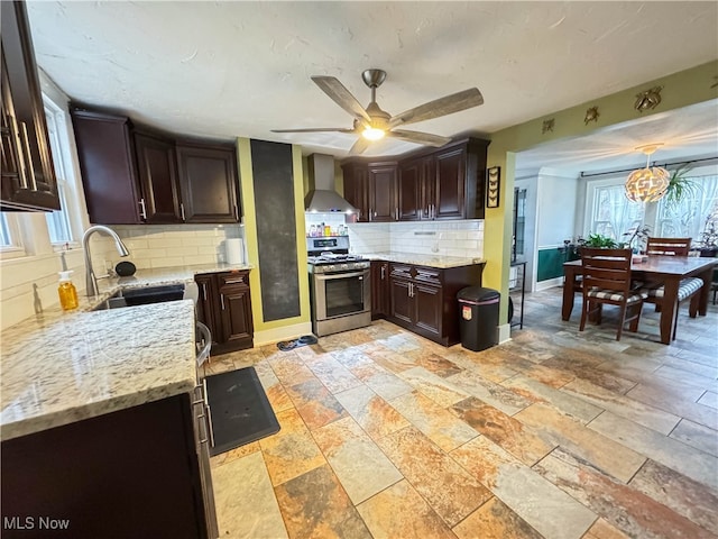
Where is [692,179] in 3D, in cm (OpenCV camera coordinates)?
(547, -148, 479)

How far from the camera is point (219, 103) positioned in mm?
2281

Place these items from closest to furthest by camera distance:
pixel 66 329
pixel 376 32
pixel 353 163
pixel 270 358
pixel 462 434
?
pixel 66 329, pixel 376 32, pixel 462 434, pixel 270 358, pixel 353 163

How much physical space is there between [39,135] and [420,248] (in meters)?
3.83

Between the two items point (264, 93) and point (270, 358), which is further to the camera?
point (270, 358)

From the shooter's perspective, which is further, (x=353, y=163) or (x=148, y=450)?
(x=353, y=163)

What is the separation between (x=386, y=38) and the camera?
1523mm

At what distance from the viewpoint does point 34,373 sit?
2.73ft

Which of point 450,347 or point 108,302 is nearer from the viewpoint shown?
point 108,302

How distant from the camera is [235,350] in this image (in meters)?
3.21

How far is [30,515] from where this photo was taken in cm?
66

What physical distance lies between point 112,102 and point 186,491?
9.09 ft

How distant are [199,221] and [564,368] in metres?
3.94

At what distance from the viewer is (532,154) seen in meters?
4.05

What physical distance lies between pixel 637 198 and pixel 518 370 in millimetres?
3062

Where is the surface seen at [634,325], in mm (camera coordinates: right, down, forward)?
(3263, 658, 3459)

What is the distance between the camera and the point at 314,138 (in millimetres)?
3188

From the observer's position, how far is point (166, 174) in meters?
2.95

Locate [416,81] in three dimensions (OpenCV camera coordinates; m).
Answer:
(0.39, -1.27, 1.97)

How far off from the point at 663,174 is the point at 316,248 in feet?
14.7

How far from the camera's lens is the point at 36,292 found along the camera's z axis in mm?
1535

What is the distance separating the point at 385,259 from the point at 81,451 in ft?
11.1

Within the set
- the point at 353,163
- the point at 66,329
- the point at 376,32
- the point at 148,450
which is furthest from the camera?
the point at 353,163
